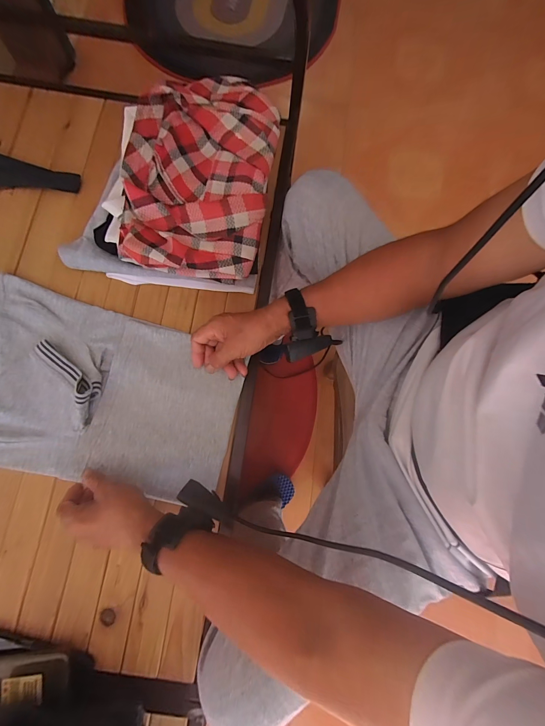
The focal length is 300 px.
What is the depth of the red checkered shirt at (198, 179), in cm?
46.0
